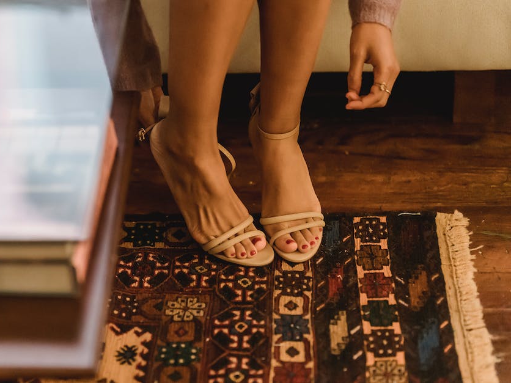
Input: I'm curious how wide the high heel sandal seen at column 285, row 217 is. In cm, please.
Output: about 7 centimetres
